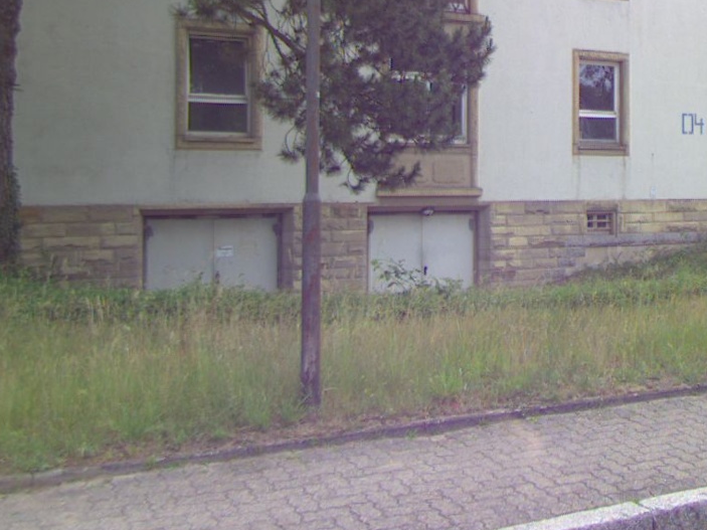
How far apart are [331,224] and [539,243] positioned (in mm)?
4708

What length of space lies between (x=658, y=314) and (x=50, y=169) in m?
12.4

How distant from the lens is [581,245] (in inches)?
854

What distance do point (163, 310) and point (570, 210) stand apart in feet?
47.5

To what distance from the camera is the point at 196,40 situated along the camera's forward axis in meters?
21.9

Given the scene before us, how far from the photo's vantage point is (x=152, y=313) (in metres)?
9.34

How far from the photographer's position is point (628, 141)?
21.9 m

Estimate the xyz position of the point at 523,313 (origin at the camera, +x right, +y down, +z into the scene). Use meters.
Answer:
(1.51, 0.42, 8.76)

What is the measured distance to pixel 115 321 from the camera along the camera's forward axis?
26.4 ft

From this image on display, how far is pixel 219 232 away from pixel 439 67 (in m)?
8.13

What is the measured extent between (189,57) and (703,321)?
16107 mm

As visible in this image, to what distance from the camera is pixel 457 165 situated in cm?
2042

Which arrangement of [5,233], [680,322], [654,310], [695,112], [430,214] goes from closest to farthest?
[680,322]
[654,310]
[5,233]
[430,214]
[695,112]

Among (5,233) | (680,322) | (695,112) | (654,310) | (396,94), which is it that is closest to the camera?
(680,322)

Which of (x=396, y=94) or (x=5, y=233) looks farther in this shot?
(x=5, y=233)

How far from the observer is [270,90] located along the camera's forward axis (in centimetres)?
1153

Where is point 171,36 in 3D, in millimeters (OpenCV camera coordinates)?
(-3179, -3939, 18323)

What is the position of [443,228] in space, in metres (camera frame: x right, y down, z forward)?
(1.89, -0.73, 20.88)

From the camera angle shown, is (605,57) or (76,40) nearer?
(76,40)

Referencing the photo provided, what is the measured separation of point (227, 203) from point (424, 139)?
7.76 meters

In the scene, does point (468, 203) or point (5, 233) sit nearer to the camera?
point (5, 233)

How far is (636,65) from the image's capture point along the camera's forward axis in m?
21.8

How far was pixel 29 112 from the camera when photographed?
17717mm
